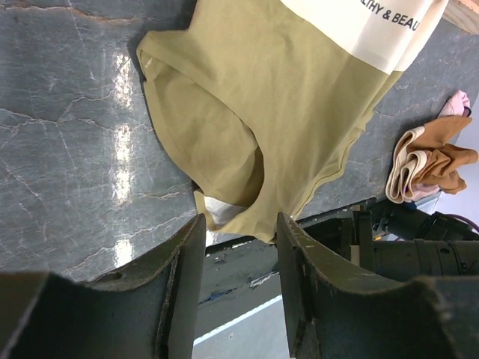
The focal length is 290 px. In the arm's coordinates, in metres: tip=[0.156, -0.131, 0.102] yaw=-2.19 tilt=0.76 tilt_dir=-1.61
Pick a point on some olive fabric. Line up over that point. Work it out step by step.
Olive fabric: at (263, 96)
Spot straight below the gripper: (161, 158)
Error right in the picture ≈ 0.088 m
Error up in the picture ≈ 0.035 m
Picture right, in the arm's axes = (cos(yaw), sin(yaw)) = (cos(-2.19), sin(-2.19)) = (-0.580, -0.814)
Picture up, in the arm's axes = (-sin(yaw), cos(yaw)) = (0.814, -0.580)
Move = error right × picture right + error up × picture up = 0.088 × (-0.580, -0.814) + 0.035 × (0.814, -0.580) = (-0.023, -0.092) m
Target = tip + move = (0.156, -0.131) + (-0.023, -0.092) = (0.133, -0.223) m
Distance to move = √((-0.023)² + (-0.092)²) = 0.095 m
Lined up before the move (within 0.02 m)? 0.095 ≥ 0.02, so no
